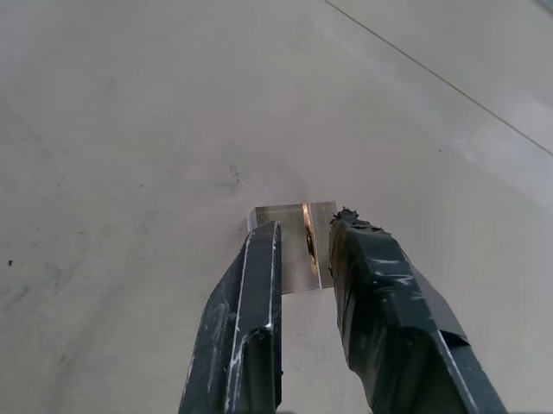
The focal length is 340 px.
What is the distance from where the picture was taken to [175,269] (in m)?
0.120

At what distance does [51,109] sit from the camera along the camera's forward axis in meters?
0.123

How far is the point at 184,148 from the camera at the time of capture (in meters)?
0.133

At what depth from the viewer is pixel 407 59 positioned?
18.1 centimetres

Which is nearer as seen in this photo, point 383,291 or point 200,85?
point 383,291

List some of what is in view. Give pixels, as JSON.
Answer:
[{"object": "small clear block", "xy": [289, 216]}]

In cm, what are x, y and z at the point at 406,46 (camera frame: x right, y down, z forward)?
(7.4, -8.7, 18.4)

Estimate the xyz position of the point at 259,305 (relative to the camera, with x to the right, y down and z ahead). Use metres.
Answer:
(-0.002, 0.018, 0.063)

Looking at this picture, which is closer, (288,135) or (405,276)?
(405,276)

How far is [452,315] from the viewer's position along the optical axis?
6.2cm

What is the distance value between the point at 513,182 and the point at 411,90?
2.86 inches

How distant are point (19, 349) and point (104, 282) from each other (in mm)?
30

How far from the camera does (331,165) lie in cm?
14.8

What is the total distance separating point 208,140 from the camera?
0.137m

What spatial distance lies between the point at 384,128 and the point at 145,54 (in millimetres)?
112

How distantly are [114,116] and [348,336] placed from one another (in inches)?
4.42

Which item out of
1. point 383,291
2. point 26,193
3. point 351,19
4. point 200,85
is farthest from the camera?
point 351,19

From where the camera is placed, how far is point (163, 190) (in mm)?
127
